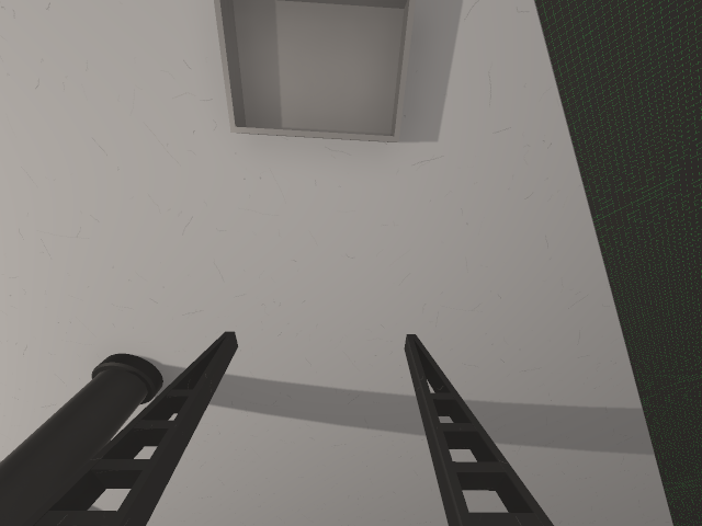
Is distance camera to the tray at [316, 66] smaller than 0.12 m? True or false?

False

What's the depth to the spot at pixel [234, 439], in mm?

461 mm

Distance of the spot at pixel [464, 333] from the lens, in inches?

14.0 in

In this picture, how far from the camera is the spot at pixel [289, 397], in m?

0.412 m

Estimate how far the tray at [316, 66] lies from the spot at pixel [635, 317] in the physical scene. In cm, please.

166.8 cm

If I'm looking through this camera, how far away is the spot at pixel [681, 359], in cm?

125.7 cm

